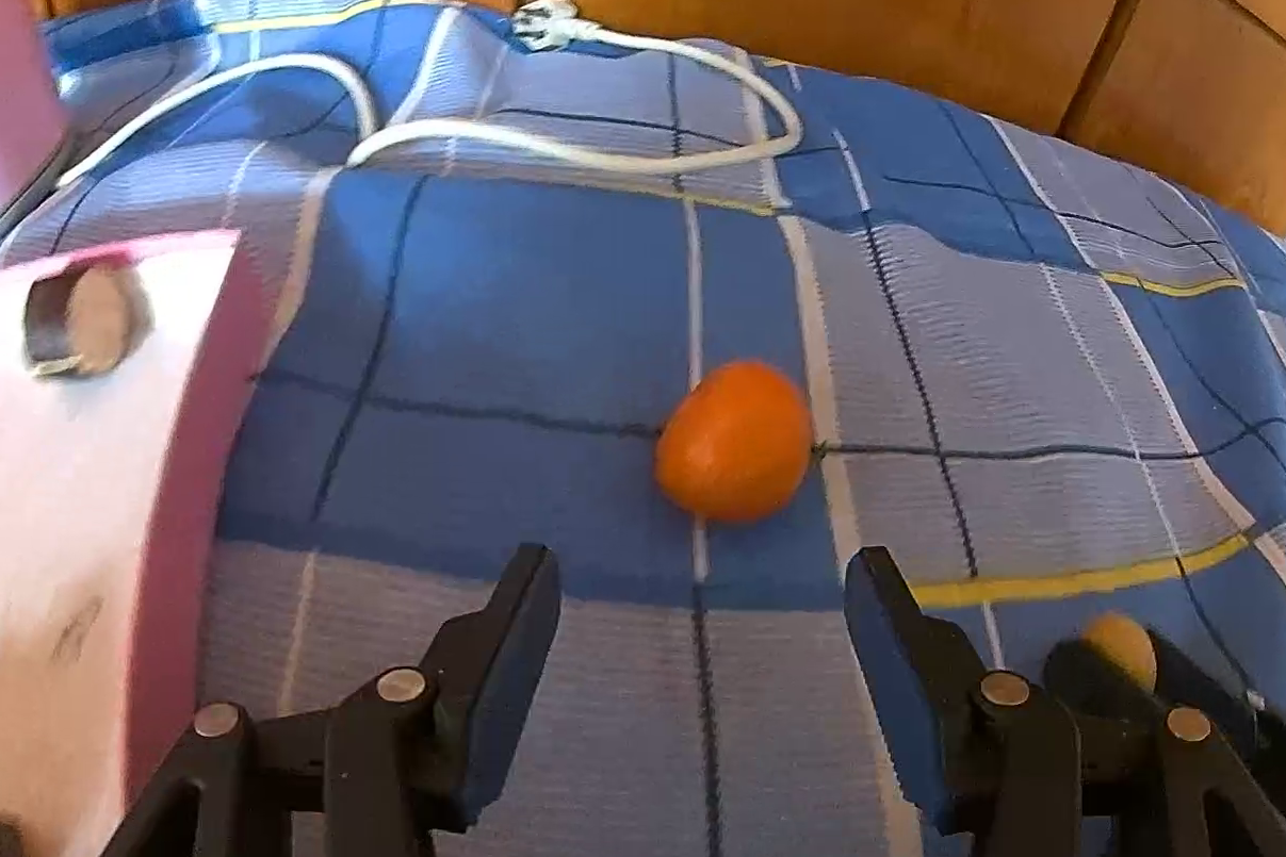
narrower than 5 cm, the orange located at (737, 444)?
yep

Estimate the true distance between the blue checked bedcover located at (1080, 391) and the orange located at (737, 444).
15.8 cm

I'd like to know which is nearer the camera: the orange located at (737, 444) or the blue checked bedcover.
the orange

